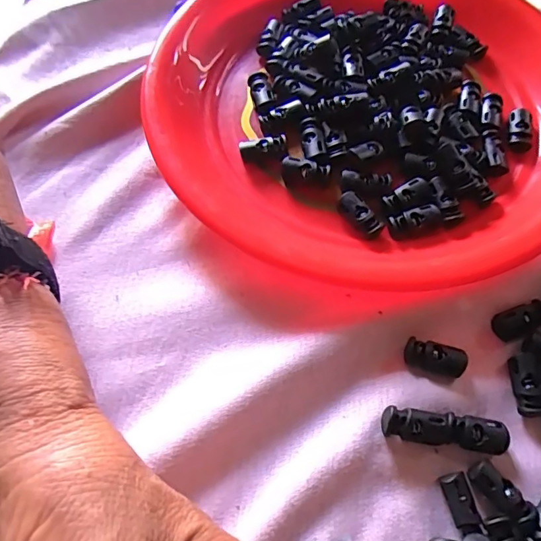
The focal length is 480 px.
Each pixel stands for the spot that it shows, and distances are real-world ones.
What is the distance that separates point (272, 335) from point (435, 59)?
205mm

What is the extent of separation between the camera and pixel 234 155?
0.279 meters

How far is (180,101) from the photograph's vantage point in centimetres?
28.0

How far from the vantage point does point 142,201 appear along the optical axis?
0.268 metres

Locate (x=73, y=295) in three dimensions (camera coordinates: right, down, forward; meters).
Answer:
(-0.098, 0.012, 0.245)

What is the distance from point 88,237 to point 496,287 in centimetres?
21.2

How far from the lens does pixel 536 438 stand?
212 mm

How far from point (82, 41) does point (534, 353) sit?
0.331 m

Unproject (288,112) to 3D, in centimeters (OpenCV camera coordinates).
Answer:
(1.1, -9.3, 27.9)

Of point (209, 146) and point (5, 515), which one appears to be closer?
point (5, 515)

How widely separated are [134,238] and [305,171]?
0.099 m

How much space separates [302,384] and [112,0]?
0.944 ft

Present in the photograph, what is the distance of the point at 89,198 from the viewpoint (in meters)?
0.269

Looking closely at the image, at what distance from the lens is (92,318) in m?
0.239

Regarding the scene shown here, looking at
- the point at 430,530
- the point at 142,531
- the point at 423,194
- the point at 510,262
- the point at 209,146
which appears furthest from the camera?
the point at 209,146

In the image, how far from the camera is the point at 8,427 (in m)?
0.161

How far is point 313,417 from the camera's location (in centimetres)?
21.8

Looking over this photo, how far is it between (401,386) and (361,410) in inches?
0.85

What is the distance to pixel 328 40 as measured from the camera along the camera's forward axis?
0.951ft

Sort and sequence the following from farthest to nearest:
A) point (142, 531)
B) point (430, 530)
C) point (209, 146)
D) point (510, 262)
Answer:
point (209, 146) > point (510, 262) > point (430, 530) > point (142, 531)

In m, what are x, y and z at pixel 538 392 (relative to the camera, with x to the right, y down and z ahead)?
(0.122, 0.056, 0.213)

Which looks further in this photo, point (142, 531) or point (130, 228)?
point (130, 228)

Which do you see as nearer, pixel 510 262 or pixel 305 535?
pixel 305 535
